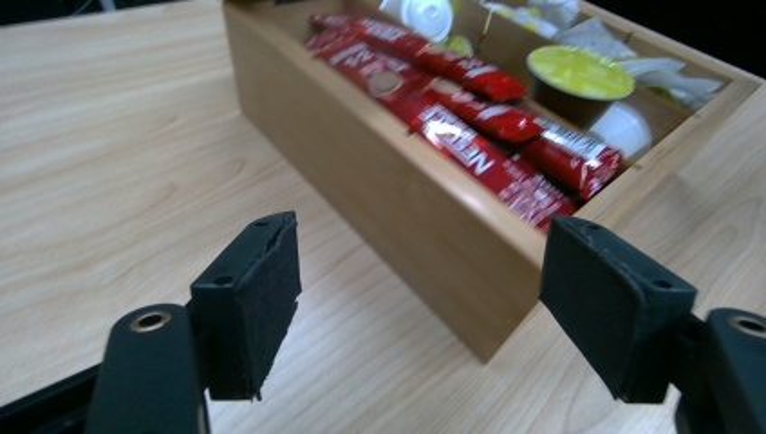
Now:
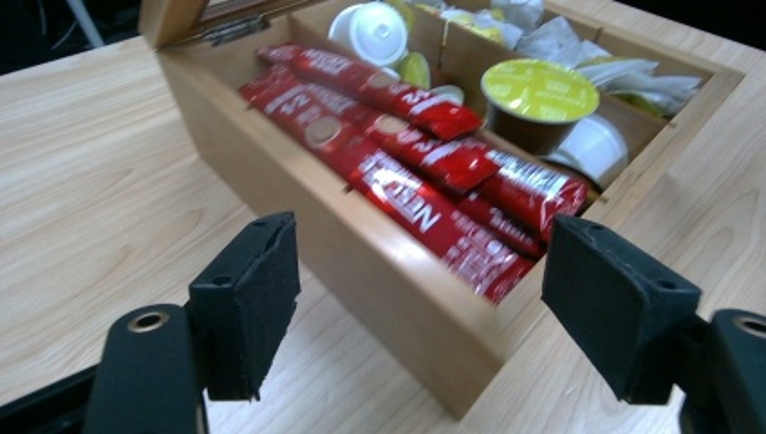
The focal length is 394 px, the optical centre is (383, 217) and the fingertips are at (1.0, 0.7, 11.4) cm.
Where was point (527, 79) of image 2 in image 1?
[569, 62]
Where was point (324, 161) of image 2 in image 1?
[387, 108]
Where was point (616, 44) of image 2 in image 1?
[645, 47]
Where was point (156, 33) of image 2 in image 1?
out of view
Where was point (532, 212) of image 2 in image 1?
[573, 171]
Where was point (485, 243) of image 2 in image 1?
[533, 189]
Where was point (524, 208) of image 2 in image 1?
[566, 167]
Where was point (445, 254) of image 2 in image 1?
[498, 193]
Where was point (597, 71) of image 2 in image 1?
[628, 66]
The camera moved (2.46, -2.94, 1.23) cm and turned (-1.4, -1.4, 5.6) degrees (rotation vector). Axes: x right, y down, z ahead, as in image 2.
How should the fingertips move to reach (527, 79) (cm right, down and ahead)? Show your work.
In image 1: (569, 62)
Lens distortion: small
Without the rotation = (569, 62) rotated by (1.4, 1.4, -5.6) degrees = (566, 31)
Shift in y = 31 − 79 = -48 px
Pixels from centre = 31 − 217 = -186 px
Depth = (focal length × move down − pixels from centre × move ahead) ÷ shift = (394 × (-2.94) − (-186) × 1.23) ÷ (-48) = (-1158.36 − (-228.78)) ÷ (-48) = -929.58 ÷ (-48) = 19.4 cm
Right of the camera = (x − centre x) × depth ÷ focal length = (527 − 383) × 19.4 ÷ 394 = 7.1 cm
Down from the camera = (y − centre y) × depth ÷ focal length = (79 − 217) × 19.4 ÷ 394 = -6.8 cm
From the fingertips = (right, down, depth) − fingertips = (7.1, -6.8, 19.4) − (1.0, 0.7, 11.4) = (6.1, -7.5, 8.0) cm
Would the fingertips close on that exact spot? no
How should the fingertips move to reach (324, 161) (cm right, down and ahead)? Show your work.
In image 1: (387, 108)
Lens distortion: small
Without the rotation = (387, 108) rotated by (1.4, 1.4, -5.6) degrees = (385, 97)
Shift in y = 97 − 161 = -64 px
Pixels from centre = 97 − 217 = -120 px
Depth = (focal length × move down − pixels from centre × move ahead) ÷ shift = (394 × (-2.94) − (-120) × 1.23) ÷ (-64) = (-1158.36 − (-147.6)) ÷ (-64) = -1010.76 ÷ (-64) = 15.8 cm
Right of the camera = (x − centre x) × depth ÷ focal length = (324 − 383) × 15.8 ÷ 394 = -2.4 cm
Down from the camera = (y − centre y) × depth ÷ focal length = (161 − 217) × 15.8 ÷ 394 = -2.2 cm
From the fingertips = (right, down, depth) − fingertips = (-2.4, -2.2, 15.8) − (1.0, 0.7, 11.4) = (-3.4, -2.9, 4.4) cm
Would the fingertips close on that exact spot? no
